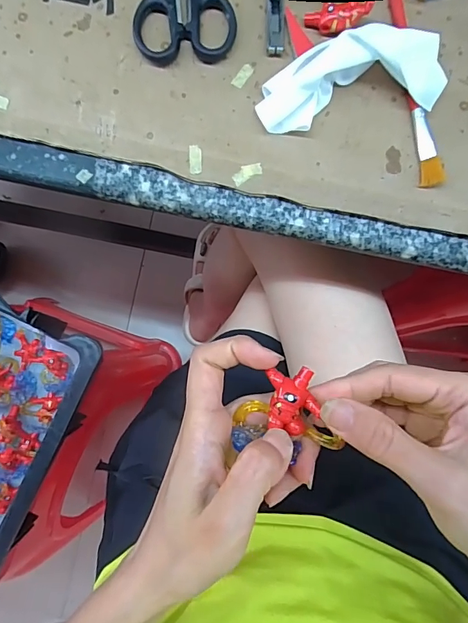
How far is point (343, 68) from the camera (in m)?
0.242
